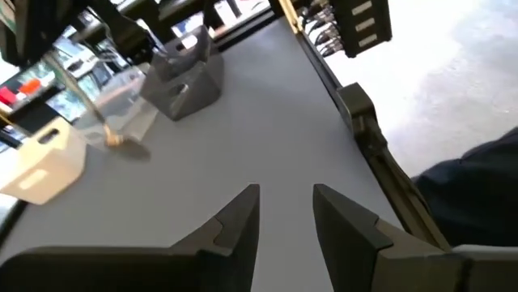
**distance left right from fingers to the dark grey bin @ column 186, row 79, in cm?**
My estimate is 15 cm left.

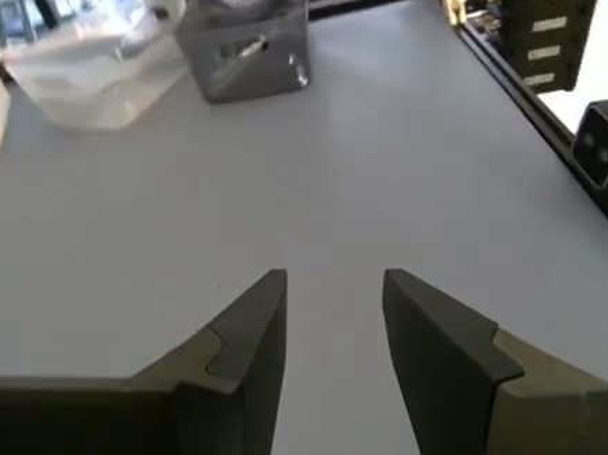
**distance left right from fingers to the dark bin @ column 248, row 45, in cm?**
My estimate is 6 cm left.

